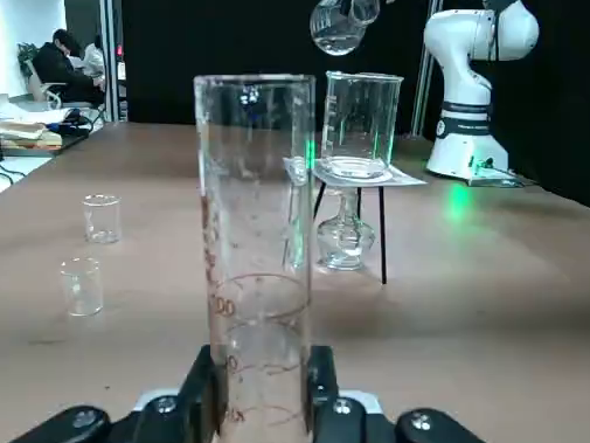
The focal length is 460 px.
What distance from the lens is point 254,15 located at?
151.8 centimetres

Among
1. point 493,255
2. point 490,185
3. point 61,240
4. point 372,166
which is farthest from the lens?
point 490,185

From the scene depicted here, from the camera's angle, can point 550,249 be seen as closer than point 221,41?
Yes

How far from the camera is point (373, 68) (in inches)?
65.94

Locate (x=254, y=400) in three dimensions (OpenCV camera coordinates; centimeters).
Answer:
(-1.2, 5.1, 13.0)

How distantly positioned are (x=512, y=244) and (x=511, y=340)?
30.1cm

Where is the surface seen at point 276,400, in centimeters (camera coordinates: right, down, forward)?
(-0.5, 5.2, 13.1)

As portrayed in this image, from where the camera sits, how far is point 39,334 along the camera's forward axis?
42.2 cm

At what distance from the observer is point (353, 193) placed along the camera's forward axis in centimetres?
60.0

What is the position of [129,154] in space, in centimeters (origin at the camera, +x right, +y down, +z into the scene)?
(-42.1, -16.9, 114.5)

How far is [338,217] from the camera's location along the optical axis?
0.610m

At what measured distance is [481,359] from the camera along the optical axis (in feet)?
1.428

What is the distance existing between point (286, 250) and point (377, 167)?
0.463 m

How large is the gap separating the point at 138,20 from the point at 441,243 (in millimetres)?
1297

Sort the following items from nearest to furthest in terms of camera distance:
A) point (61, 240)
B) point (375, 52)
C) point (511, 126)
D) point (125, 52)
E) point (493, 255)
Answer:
point (61, 240)
point (493, 255)
point (511, 126)
point (125, 52)
point (375, 52)

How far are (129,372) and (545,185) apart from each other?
1.085 meters

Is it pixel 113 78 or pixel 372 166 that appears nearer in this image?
pixel 372 166

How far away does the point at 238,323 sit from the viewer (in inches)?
4.91

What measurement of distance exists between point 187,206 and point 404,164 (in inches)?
27.20

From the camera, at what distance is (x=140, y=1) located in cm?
148.0

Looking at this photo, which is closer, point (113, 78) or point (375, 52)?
point (113, 78)

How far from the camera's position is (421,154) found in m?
1.416

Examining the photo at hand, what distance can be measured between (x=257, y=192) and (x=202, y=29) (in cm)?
157.6
